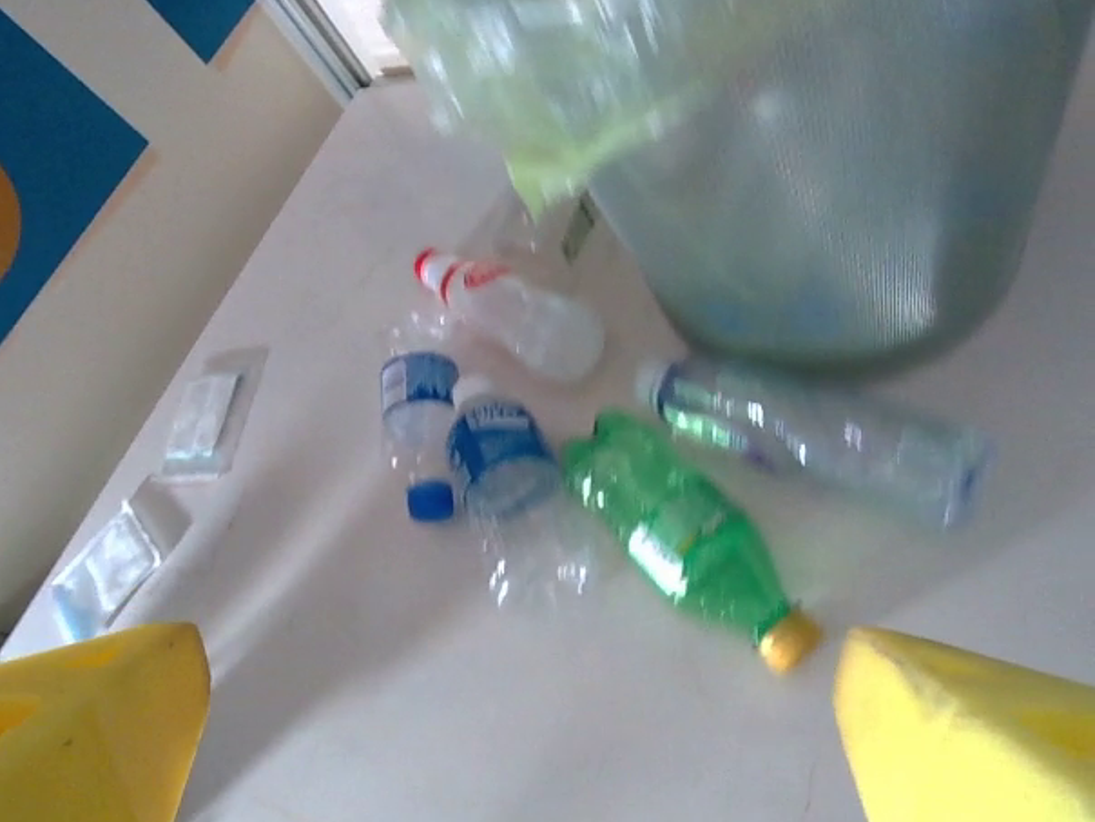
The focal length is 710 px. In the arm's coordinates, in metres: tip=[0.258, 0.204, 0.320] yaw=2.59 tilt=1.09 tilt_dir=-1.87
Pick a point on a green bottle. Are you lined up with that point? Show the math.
Green bottle: pixel (678, 536)
Where the gripper would land, going straight down: (798, 802)
Error right in the picture ~ -0.028 m
Error up in the picture ~ 0.114 m
Picture right, in the arm's axes = (cos(yaw), sin(yaw)) = (cos(2.59), sin(2.59)) = (-0.852, 0.524)
Picture up, in the arm's axes = (-sin(yaw), cos(yaw)) = (-0.524, -0.852)
Move = error right * picture right + error up * picture up = -0.028 * (-0.852, 0.524) + 0.114 * (-0.524, -0.852) = (-0.036, -0.112) m
Target = tip + move = (0.258, 0.204) + (-0.036, -0.112) = (0.222, 0.092) m
Length of the move = sqrt((-0.036)**2 + (-0.112)**2) = 0.118 m
Lined up (within 0.02 m)? 0.118 >= 0.02, so no
